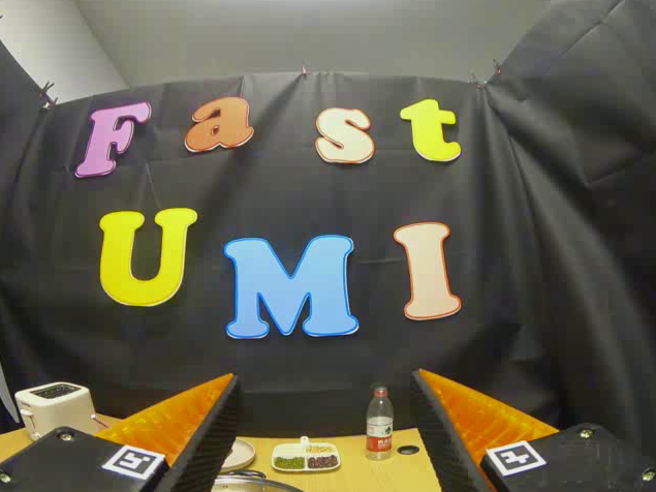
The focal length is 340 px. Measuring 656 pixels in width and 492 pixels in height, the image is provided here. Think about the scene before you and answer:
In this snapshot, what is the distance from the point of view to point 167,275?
89.7 centimetres

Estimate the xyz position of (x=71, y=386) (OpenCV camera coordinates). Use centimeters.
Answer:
(-69.8, 44.1, 62.9)

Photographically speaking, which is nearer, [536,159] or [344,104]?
[536,159]

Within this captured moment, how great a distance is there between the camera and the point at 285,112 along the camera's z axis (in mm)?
1112

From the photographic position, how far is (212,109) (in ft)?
3.530

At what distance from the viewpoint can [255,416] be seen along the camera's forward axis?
0.803 meters

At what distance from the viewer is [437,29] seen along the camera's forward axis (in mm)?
2062

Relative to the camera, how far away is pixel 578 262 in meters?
0.739

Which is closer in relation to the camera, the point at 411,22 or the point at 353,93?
the point at 353,93

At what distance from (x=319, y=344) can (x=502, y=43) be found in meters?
3.002

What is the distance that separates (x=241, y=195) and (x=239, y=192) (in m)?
0.015

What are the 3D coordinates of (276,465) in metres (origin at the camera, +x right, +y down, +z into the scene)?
(-0.118, 0.586, 0.614)

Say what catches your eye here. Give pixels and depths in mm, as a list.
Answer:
- divided dish [306, 457]: 662 mm
- bottle [379, 424]: 658 mm

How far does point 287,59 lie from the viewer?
251.4cm

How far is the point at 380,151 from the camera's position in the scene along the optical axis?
107.6 centimetres

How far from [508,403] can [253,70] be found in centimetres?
324.4

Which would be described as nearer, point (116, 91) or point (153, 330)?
point (153, 330)

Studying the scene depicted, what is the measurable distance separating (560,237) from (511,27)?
8.105 feet
